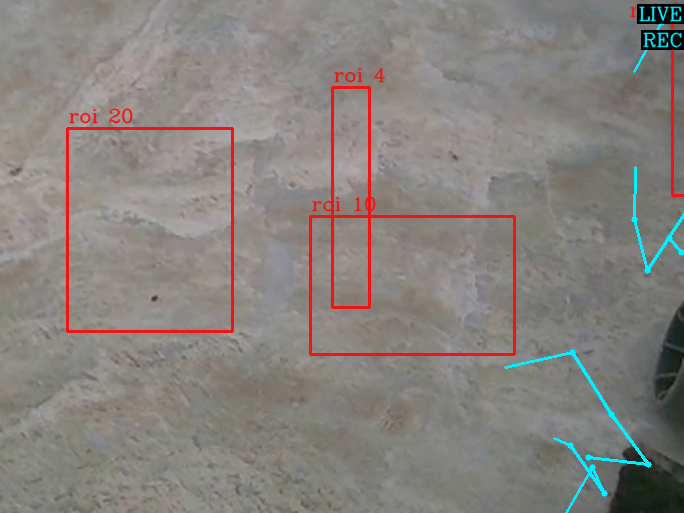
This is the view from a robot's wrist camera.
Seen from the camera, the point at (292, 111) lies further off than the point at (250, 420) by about 8.8 centimeters.
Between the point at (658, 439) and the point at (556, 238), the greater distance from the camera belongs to the point at (556, 238).
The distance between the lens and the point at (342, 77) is 27.6 centimeters.
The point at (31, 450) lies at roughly 15.6 centimeters from the camera.
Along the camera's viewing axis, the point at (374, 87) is 27.4 centimeters out.
